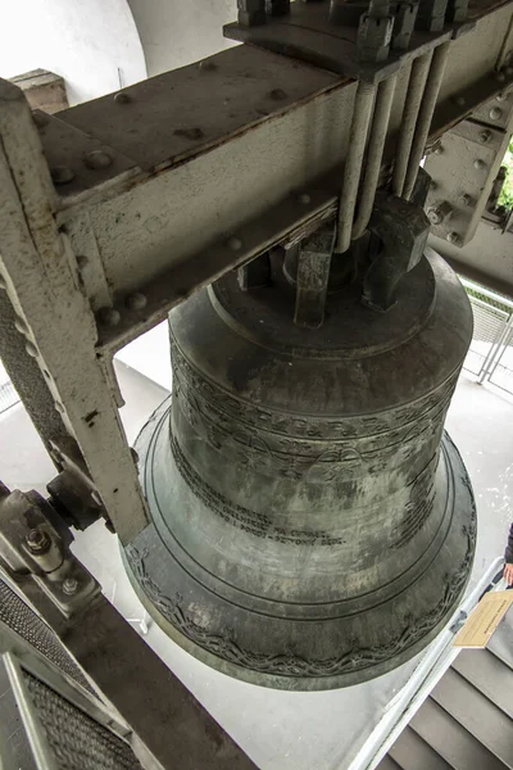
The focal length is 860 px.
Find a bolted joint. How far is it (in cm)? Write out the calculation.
Location: (375, 37)
Opposite edges: (371, 60), (377, 16)
Size in the image = √((377 - 371)² + (60 - 16)²) = 44 px
Real size ≈ 14.3 cm
Depth = focal length · real size / size in the image = 860 · 14.3 / 44 = 279.5 cm
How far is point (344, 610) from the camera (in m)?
4.075
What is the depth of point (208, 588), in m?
4.174
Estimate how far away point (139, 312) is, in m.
2.696
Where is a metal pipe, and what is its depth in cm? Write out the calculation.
Location: (354, 163)
Opposite edges: (340, 253), (367, 84)
Size in the image = √((367 - 340)² + (253 - 84)²) = 171 px
Real size ≈ 58.9 cm
Depth = focal length · real size / size in the image = 860 · 58.9 / 171 = 296.2 cm
